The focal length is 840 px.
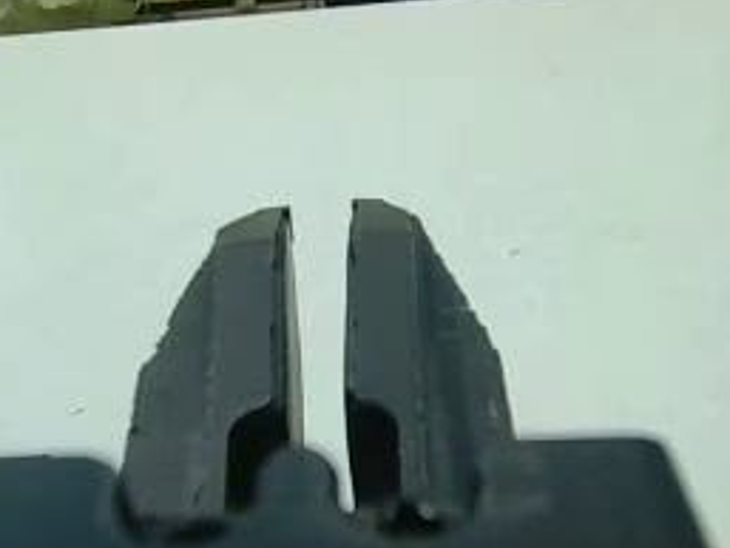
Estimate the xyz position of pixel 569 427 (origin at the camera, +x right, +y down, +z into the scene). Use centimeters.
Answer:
(5.3, 4.0, 22.2)

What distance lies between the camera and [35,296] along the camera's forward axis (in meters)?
0.301

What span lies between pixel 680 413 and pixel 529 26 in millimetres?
393

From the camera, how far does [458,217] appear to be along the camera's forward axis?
0.331 meters

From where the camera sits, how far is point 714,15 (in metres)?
0.544

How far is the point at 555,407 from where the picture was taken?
22.9 centimetres

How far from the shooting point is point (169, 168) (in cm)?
39.8

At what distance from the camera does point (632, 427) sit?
221 mm

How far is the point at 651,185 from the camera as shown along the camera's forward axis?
0.341m

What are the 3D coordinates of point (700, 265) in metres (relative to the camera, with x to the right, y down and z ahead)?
(0.111, -0.003, 0.286)

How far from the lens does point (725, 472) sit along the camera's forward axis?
8.06 inches

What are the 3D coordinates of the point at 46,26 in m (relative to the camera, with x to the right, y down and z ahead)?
(-0.906, -0.704, 2.347)

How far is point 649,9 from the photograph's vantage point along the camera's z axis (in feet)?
1.879

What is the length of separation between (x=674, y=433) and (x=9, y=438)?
0.585ft
